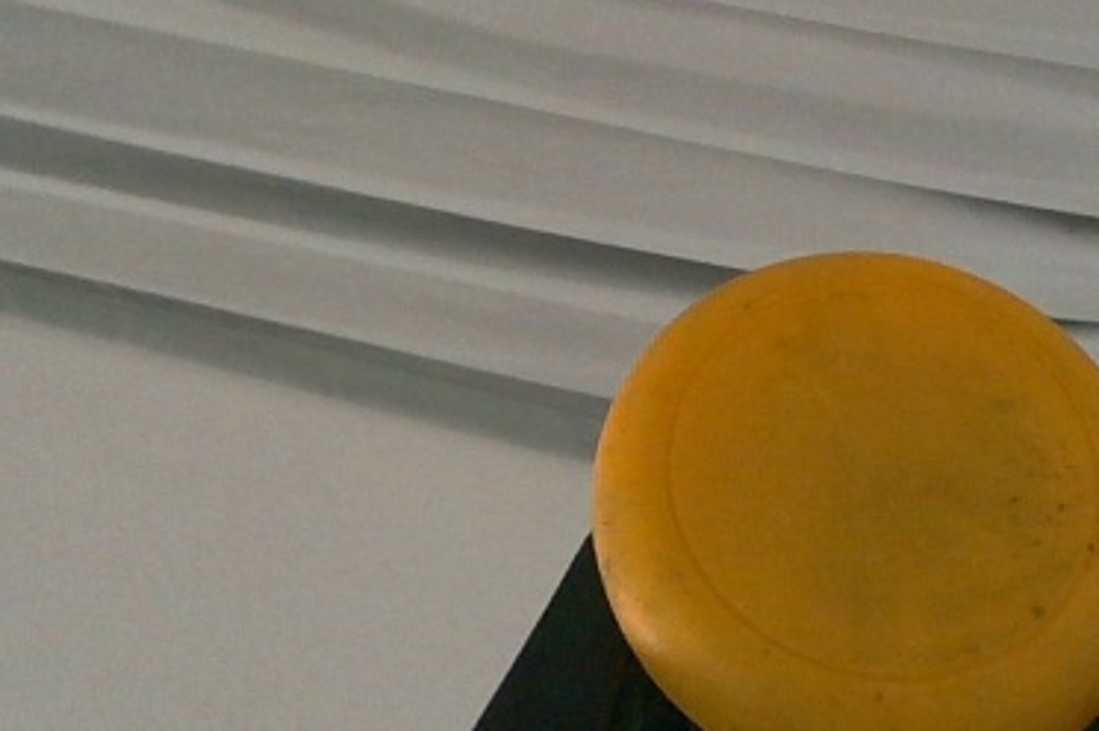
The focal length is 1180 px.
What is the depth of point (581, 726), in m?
0.07
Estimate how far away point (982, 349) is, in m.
0.08
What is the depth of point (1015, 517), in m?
0.07
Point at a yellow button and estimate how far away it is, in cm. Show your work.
Location: (873, 520)
Opposite edges: (673, 322), (1080, 728)
Apparent span = √((1080 - 673)² + (728 - 322)²) = 575 px
Real span ≈ 3.5 cm
Depth = focal length × real span / apparent span = 1180 × 3.5 / 575 = 7.2 cm
